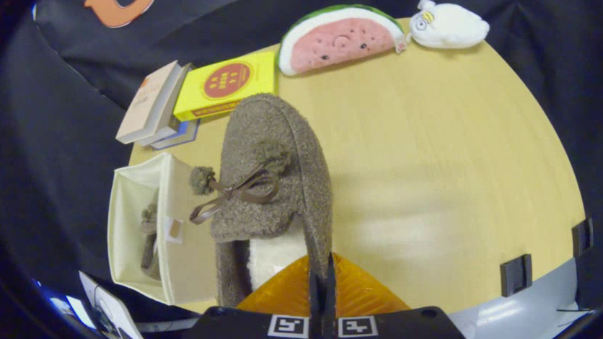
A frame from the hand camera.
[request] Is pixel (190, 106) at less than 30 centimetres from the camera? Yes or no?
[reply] no
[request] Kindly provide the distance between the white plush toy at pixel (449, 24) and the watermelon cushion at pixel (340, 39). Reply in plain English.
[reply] Approximately 27.2 centimetres.
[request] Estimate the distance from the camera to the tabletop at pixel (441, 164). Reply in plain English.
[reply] Looks like 34.7 centimetres.
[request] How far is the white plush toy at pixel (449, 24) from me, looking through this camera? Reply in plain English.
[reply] 34.7 centimetres.
